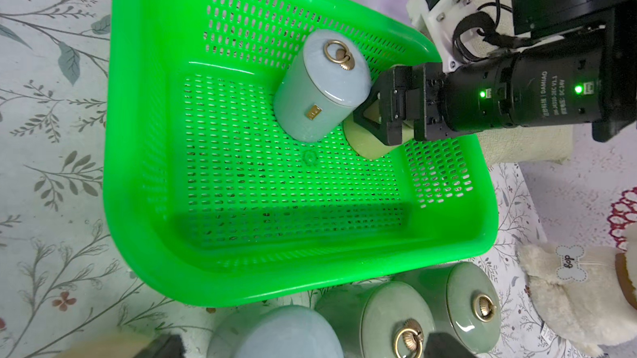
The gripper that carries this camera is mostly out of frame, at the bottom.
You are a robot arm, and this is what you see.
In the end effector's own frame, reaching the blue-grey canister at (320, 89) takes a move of 0.9 cm to the right, 5.6 cm up and 20.3 cm forward.
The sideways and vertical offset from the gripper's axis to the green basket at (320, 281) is 0.6 cm to the right and 4.2 cm down.
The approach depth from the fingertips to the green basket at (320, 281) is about 7.4 cm.
